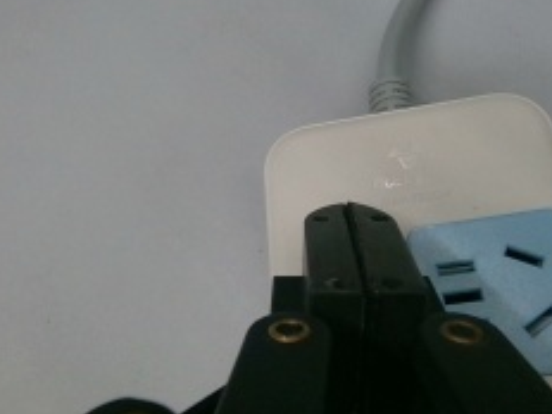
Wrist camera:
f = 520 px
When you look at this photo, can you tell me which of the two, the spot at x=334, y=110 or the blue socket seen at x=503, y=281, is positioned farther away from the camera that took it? The spot at x=334, y=110
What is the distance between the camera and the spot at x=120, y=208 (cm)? 17.0 centimeters
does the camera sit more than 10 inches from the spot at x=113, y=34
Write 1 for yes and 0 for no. 0
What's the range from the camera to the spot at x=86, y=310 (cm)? 15.7 centimeters
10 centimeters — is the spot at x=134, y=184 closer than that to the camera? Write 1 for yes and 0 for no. 0
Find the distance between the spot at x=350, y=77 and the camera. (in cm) 17.1 centimeters
